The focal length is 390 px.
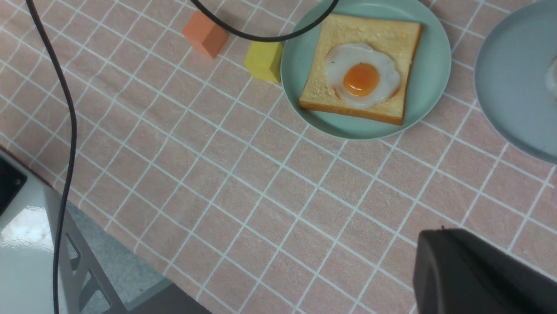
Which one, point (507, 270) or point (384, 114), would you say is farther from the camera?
point (384, 114)

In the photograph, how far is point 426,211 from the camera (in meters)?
0.409

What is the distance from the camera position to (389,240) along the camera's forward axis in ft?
1.340

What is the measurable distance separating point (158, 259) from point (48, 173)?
0.195 m

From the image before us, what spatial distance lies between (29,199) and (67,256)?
0.088 m

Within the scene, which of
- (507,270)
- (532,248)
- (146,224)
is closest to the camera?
(507,270)

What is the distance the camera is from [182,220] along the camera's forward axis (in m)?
0.458

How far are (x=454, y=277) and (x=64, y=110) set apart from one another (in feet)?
1.849

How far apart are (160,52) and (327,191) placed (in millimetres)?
291

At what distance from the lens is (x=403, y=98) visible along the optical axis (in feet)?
1.375

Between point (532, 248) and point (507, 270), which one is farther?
point (532, 248)

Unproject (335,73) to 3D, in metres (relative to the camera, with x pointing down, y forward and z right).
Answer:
(-0.101, 0.441, 0.054)

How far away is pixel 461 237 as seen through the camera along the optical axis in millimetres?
102

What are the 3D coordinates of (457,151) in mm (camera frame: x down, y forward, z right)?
(-13, 418, 180)

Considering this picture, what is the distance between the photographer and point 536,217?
38.7 cm

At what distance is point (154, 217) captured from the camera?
0.466 meters

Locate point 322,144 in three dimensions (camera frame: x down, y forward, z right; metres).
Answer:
(-0.023, 0.449, 0.040)

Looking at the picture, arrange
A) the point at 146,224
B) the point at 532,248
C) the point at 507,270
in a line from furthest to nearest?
the point at 146,224
the point at 532,248
the point at 507,270

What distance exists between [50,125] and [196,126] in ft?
0.684

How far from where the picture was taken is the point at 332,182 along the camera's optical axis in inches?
17.13

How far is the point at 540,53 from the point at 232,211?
377mm

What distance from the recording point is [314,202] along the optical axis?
434 mm
